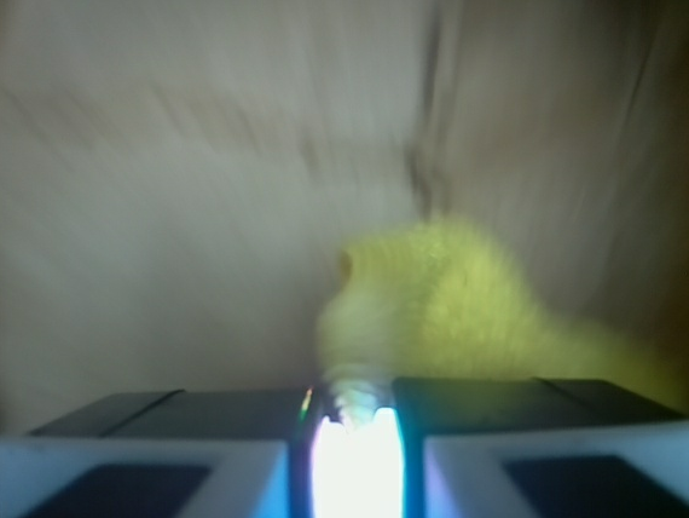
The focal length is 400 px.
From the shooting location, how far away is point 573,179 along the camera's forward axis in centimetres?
9.8

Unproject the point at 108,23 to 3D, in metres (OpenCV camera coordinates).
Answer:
(-0.048, -0.048, 0.077)

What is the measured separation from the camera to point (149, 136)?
0.08m

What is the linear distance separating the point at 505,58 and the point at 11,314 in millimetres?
124

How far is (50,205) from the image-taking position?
80mm

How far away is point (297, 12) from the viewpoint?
0.08m

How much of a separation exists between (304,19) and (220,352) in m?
0.07

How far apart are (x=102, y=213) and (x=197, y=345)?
35 millimetres

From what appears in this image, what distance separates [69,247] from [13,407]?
0.04m

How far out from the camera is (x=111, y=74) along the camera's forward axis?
0.08 meters

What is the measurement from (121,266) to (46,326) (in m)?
0.02

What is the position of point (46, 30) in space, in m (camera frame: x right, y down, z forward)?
(-0.061, -0.047, 0.075)

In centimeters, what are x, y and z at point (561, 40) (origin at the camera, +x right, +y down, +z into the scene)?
(5.2, -5.2, 9.2)

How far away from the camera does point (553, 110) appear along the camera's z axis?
3.77 inches

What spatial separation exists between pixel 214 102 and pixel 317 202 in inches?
1.17

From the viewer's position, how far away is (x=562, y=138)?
0.10 m

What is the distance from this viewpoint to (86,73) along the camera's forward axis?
0.08 metres

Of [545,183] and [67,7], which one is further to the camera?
[545,183]

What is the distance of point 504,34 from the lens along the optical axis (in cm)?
8.8
